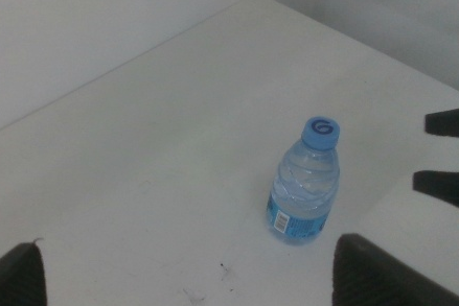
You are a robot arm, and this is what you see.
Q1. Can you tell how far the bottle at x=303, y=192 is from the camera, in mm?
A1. Somewhere near 457 millimeters.

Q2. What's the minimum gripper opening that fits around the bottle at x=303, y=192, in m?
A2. Maybe 0.058 meters.

